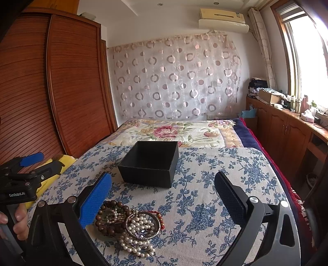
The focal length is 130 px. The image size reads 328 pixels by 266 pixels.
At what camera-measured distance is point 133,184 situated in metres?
0.30

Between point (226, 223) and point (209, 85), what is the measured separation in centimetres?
210.4

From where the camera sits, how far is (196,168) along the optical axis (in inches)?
12.84

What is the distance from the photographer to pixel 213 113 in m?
2.07

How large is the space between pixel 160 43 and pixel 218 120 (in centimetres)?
159.9

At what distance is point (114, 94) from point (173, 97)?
1.14m

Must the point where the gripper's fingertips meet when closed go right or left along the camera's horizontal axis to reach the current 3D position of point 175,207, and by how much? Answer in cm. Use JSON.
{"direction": "right", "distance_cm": 2.3}

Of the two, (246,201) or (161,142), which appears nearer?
(246,201)

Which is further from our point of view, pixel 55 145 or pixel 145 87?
pixel 145 87

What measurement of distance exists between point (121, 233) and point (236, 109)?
2.32m

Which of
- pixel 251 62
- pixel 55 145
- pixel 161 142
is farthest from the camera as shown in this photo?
pixel 251 62

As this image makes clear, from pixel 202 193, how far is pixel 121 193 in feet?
0.62

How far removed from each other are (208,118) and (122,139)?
5.197ft

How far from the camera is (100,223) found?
7.04 inches

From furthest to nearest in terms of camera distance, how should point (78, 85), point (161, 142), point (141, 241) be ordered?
1. point (78, 85)
2. point (161, 142)
3. point (141, 241)

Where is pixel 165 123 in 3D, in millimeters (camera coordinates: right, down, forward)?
(20, -171, 1486)

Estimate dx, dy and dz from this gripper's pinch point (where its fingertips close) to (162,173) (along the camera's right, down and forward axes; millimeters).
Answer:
(-3, 37, 128)

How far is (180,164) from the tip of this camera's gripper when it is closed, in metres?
0.23

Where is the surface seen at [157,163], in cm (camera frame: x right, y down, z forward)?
(-1.9, 7.5, 36.3)

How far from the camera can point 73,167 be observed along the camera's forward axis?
0.38 m

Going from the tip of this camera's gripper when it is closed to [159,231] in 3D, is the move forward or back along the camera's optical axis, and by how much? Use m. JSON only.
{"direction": "forward", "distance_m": 0.048}

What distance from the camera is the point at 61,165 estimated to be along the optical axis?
0.13 meters

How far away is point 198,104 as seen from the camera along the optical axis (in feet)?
6.81

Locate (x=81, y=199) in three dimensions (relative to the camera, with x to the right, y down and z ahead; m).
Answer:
(-0.055, 0.041, 0.064)

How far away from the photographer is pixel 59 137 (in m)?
0.74

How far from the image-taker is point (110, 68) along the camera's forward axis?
2.01 m

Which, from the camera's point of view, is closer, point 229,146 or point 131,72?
point 229,146
